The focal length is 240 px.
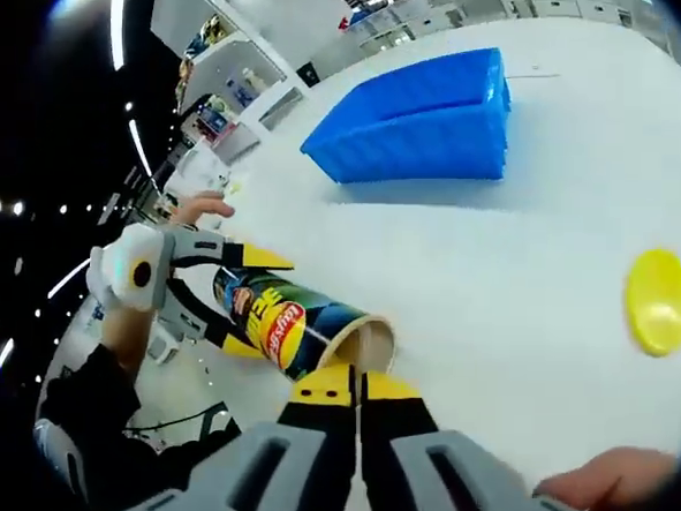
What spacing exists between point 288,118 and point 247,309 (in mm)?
982

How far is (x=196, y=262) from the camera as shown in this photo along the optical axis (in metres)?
0.216

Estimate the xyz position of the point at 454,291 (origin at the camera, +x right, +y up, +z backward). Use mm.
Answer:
(80, -26, -156)

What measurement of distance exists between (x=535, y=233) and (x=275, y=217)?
14.44 inches

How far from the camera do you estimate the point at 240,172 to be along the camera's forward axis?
873mm

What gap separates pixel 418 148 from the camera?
190 mm

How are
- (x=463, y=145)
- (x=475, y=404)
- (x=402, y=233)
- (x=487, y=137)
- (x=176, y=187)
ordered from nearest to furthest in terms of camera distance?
(x=475, y=404)
(x=487, y=137)
(x=463, y=145)
(x=402, y=233)
(x=176, y=187)

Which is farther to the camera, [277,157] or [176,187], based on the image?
[176,187]

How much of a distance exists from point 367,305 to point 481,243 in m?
0.103

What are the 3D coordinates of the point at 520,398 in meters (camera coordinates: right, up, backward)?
(0.100, -0.084, -0.092)

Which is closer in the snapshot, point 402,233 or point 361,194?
point 402,233

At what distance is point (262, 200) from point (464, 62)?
44.7 centimetres

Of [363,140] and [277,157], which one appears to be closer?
[363,140]

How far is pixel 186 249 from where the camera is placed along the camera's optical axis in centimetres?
20.3

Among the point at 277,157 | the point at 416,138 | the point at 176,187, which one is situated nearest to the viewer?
the point at 416,138

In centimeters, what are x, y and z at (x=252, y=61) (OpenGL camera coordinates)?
(-46.4, 95.2, -86.3)

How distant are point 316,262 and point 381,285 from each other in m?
0.094

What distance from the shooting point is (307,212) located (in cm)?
33.8

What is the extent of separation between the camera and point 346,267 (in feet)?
0.773

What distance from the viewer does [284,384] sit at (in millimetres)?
206

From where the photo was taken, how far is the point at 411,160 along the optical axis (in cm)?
21.1

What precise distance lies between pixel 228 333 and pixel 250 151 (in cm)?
103.1

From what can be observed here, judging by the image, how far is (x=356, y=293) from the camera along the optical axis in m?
0.211
